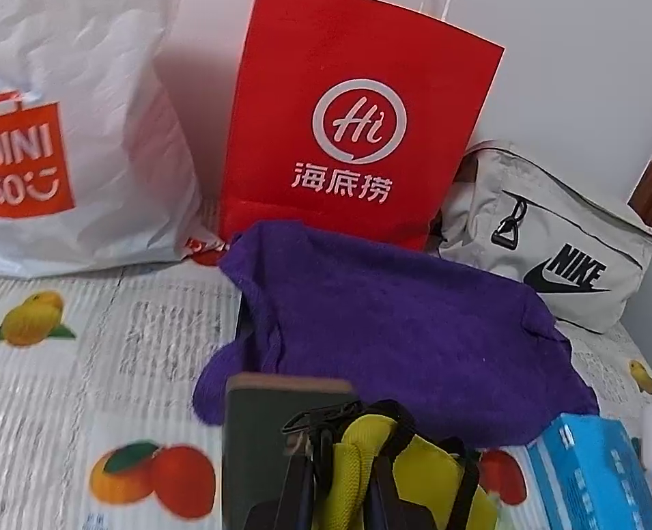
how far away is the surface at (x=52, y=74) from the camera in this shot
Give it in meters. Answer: 0.216
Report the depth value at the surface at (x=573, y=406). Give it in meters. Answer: 0.335
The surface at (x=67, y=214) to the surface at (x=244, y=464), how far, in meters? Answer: 0.233
